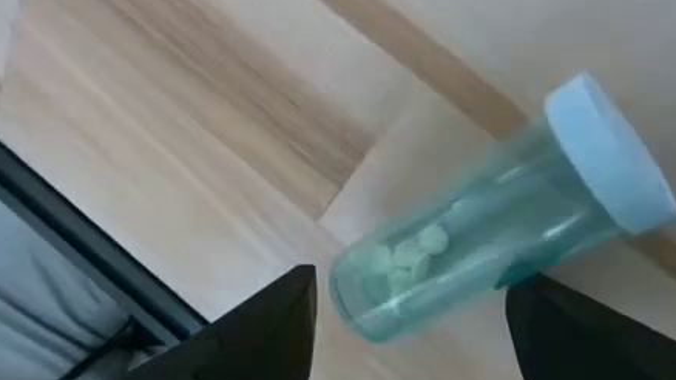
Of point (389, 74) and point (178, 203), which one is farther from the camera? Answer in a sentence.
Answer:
Of the pair point (178, 203) and point (389, 74), the one farther out is point (178, 203).
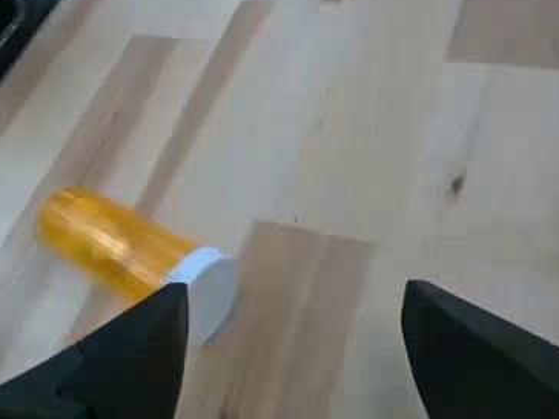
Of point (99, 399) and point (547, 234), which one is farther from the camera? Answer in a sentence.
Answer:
Of the pair point (547, 234) and point (99, 399), the one farther out is point (547, 234).
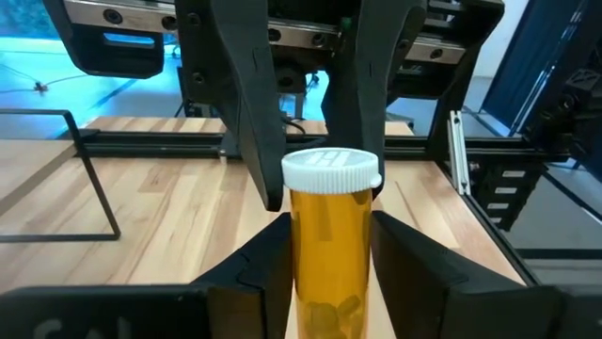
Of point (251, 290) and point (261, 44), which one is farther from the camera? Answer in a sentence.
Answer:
Of the pair point (261, 44) and point (251, 290), the one farther out is point (261, 44).
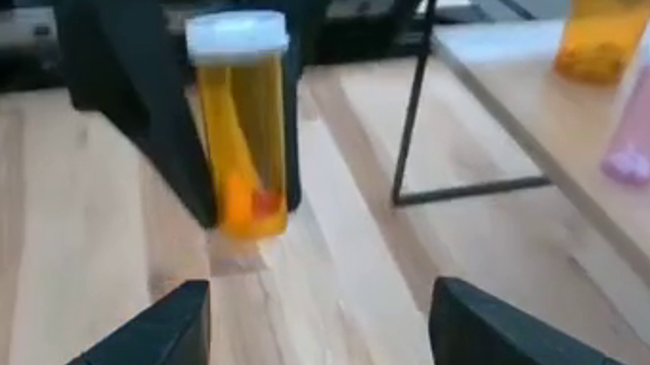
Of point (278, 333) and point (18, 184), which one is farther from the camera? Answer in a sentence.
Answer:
Of the pair point (18, 184) and point (278, 333), the one farther out is point (18, 184).
